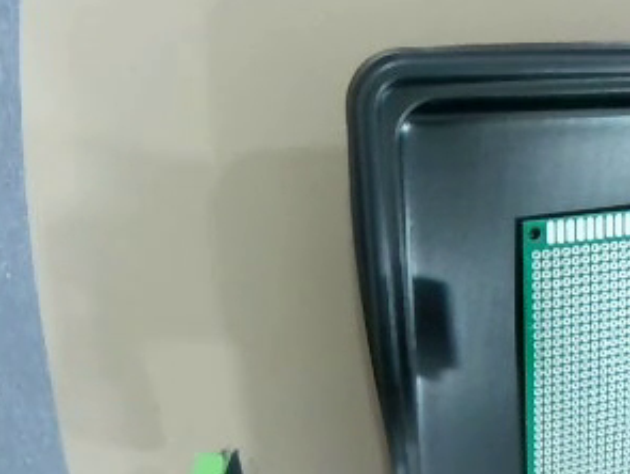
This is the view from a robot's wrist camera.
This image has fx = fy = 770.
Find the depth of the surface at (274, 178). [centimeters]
The surface at (274, 178) sits about 16.5 centimeters away.
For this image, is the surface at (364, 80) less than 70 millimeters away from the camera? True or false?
false
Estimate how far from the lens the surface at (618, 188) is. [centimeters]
It's 17.1 centimeters away.
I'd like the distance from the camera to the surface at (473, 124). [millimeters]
163 millimeters, roughly.
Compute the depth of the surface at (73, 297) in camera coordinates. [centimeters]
I'd say 16.8 centimeters.
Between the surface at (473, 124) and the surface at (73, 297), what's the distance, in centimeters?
Around 9.6 centimeters.
